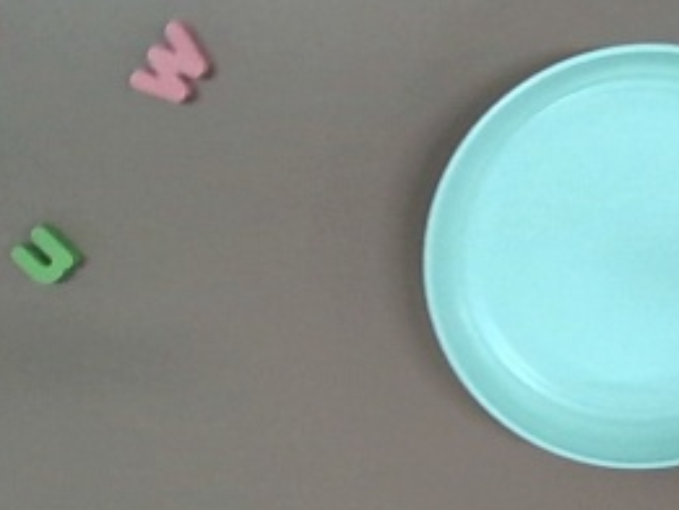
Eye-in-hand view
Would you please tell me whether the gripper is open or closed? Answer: I'm afraid the gripper isn't visible in this photo, so I can't tell whether it is open or closed.
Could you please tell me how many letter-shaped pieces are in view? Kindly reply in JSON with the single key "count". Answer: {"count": 2}
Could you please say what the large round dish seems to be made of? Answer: It seems to be made of plastic.
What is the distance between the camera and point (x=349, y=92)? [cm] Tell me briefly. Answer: Roughly 47 cm.
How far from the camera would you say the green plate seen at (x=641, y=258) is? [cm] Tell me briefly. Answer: It's roughly 46 cm from the lens.
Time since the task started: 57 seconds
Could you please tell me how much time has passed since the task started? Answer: 57 seconds have passed since the task started.
